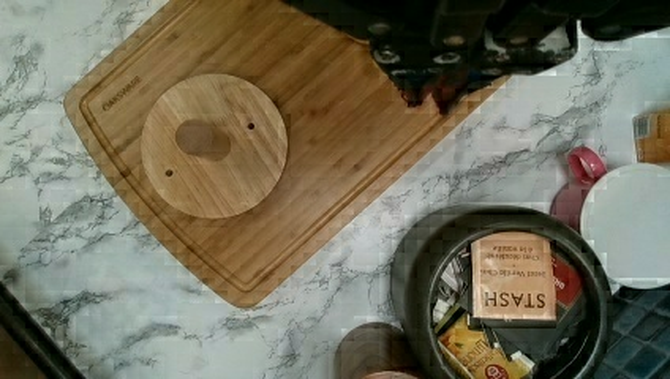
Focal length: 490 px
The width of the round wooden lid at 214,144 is 0.14 metres.
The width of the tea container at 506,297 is 0.07 metres.
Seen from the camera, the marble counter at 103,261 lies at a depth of 0.51 metres.
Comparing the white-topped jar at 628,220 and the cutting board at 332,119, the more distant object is the cutting board.
